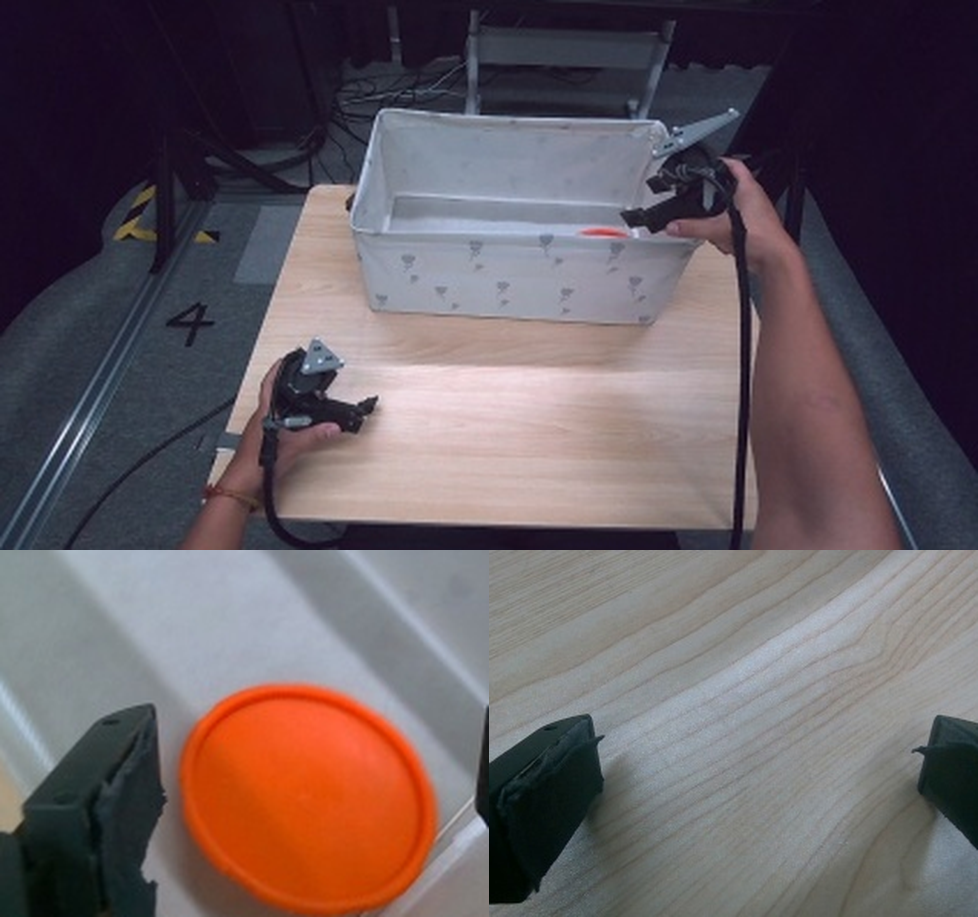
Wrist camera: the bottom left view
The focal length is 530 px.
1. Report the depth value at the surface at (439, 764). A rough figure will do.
About 34 cm.
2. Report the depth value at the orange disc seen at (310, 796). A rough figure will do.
About 30 cm.
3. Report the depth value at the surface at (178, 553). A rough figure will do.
About 37 cm.
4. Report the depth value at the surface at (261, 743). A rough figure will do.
About 31 cm.
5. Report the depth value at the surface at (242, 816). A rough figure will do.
About 29 cm.
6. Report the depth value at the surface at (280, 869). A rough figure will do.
About 29 cm.
